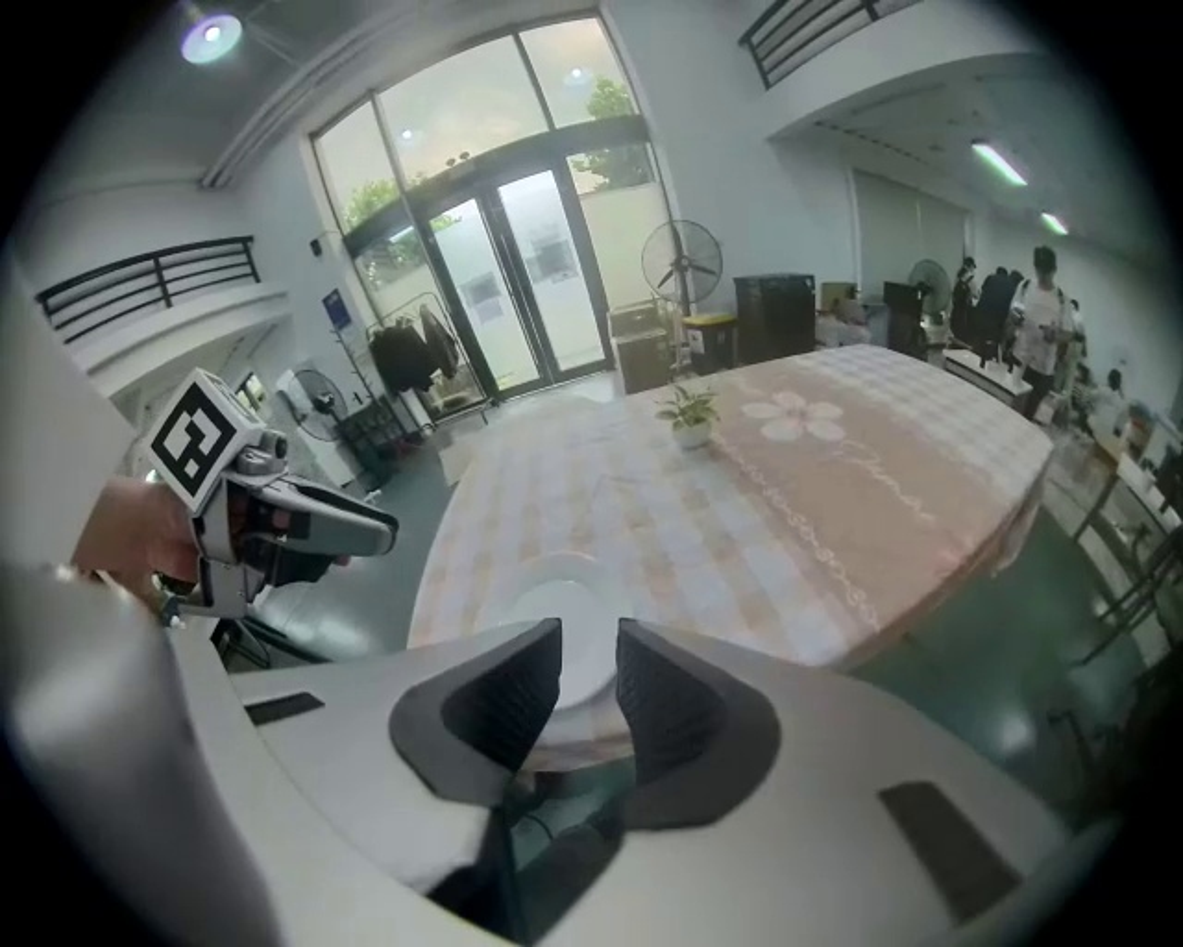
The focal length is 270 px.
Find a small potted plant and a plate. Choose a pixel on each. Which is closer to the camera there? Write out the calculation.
Small potted plant: at (692, 413), depth: about 36.2 cm
Plate: at (568, 587), depth: about 26.7 cm
Comparison: 26.7 < 36.2
Closer to the camera: plate
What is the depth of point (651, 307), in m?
2.52
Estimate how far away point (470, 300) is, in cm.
259.8
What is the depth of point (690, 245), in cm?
209.1
